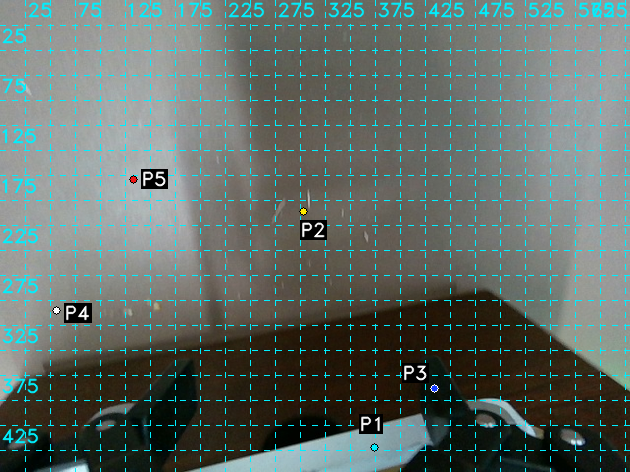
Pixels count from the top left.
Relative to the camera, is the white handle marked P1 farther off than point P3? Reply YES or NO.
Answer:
YES
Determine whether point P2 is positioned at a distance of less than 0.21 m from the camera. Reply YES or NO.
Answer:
NO
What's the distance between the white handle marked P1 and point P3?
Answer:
The distance is about 0.047 m.
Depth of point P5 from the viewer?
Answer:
0.227 m from the camera.
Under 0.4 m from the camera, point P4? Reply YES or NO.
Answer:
YES
